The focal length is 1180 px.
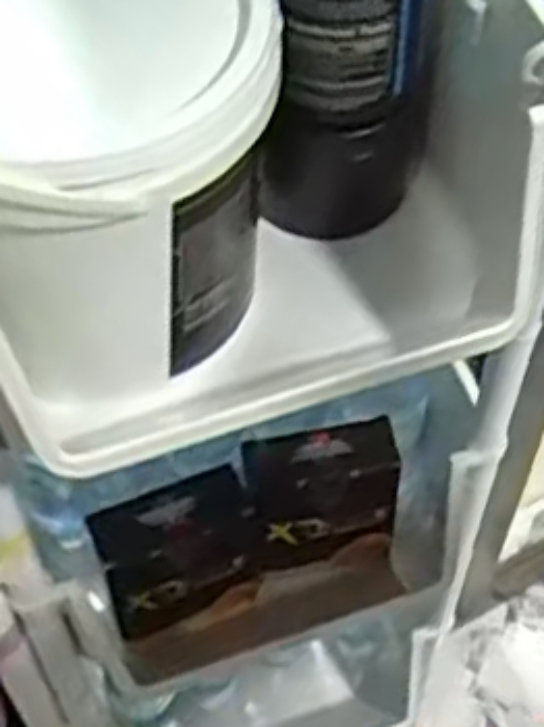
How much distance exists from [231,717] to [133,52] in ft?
2.873

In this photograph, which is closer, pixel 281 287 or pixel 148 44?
pixel 148 44

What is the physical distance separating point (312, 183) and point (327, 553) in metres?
0.329

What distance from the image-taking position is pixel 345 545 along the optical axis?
924 mm

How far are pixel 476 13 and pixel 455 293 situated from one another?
0.529 feet

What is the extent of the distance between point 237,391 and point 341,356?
0.064 meters

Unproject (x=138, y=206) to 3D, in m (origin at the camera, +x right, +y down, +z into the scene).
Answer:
(-0.056, -0.066, 0.504)

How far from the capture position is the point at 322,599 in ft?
3.113

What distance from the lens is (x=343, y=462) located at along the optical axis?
0.837 meters

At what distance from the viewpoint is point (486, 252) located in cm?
70.9

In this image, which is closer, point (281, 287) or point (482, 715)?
point (281, 287)

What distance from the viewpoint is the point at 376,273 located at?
71.4 cm

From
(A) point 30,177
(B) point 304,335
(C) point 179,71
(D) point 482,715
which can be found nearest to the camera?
(A) point 30,177

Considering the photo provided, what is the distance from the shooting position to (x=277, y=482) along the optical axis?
824 millimetres

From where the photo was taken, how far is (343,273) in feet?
2.362

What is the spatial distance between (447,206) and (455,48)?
10.7cm

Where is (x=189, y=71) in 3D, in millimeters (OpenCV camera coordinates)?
(-37, -135, 550)

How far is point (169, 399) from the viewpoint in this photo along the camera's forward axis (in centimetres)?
66.2

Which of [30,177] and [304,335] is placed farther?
[304,335]

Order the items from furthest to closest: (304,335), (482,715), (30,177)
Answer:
(482,715)
(304,335)
(30,177)

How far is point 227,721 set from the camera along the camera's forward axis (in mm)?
1261

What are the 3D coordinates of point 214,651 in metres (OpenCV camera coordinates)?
(-0.046, 0.236, 0.962)

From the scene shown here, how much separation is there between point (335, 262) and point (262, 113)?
7.43 inches
